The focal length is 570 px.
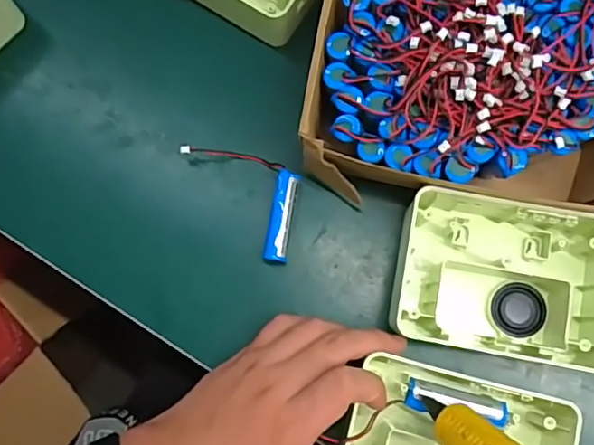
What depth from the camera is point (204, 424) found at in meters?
0.367

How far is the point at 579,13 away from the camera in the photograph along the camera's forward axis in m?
0.388

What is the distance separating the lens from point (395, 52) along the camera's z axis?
1.254 ft

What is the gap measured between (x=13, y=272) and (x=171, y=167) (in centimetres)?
49.2

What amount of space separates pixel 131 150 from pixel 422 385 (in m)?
0.283

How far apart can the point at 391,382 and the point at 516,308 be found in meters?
0.106

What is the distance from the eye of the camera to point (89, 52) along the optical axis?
471mm

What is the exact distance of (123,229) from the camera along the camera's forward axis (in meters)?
0.446

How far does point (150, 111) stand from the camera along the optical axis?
0.457m

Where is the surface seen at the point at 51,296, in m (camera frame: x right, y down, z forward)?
(-0.351, 0.105, 0.802)

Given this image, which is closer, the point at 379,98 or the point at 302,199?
the point at 379,98

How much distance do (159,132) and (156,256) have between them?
0.325 ft

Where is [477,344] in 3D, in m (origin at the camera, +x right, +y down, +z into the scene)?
(0.129, 0.087, 0.411)

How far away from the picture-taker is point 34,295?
0.813 meters

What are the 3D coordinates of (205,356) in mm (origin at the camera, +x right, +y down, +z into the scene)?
(-68, 99, 419)

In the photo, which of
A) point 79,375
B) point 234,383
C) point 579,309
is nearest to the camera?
point 234,383

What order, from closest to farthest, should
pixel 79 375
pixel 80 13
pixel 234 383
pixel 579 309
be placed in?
pixel 234 383, pixel 579 309, pixel 80 13, pixel 79 375

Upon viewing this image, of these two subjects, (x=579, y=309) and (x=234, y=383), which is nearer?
(x=234, y=383)

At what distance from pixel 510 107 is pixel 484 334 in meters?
0.160

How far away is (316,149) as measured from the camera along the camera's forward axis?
37.9 centimetres

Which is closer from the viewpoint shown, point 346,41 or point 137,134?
point 346,41

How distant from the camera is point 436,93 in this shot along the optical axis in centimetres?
37.2

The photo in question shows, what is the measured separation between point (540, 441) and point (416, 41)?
0.290m
